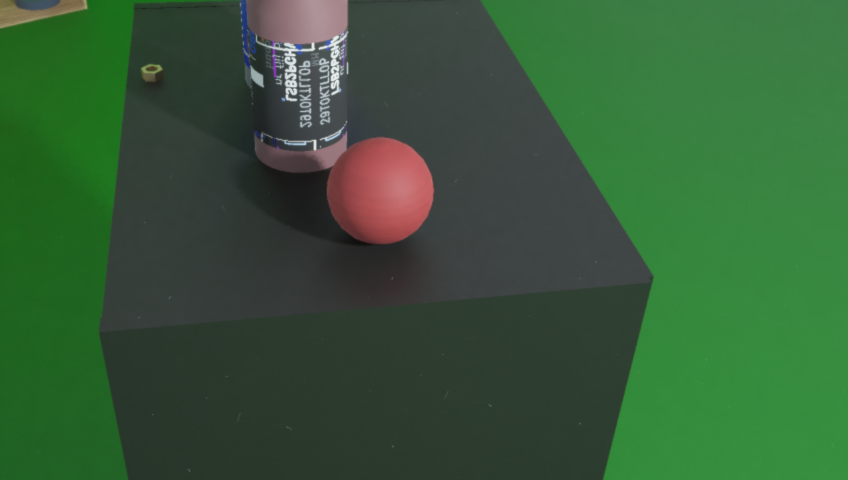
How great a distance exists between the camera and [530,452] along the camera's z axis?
56.4 centimetres

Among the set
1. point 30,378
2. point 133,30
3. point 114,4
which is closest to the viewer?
point 133,30

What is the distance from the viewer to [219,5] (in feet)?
2.506

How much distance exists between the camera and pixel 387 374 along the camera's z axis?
19.76 inches

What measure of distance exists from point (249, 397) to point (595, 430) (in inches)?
8.20

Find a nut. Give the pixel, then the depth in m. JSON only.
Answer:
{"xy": [152, 73], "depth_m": 0.649}

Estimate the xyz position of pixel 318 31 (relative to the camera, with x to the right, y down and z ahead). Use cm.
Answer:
(-5.8, -11.4, 52.0)

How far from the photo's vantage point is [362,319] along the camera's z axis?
0.476 m

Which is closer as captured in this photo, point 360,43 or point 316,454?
point 316,454

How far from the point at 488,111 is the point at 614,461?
84.4cm

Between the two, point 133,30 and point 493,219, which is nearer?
point 493,219

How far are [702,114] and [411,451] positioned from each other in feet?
6.051

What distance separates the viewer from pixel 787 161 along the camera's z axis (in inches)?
81.08

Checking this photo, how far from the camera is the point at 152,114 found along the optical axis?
24.30 inches

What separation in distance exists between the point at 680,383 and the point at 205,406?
3.707 feet

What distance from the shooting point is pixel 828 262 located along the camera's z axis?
1766 mm

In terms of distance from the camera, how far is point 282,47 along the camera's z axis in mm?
522

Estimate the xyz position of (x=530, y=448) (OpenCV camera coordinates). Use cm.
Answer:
(6.3, 12.4, 56.2)
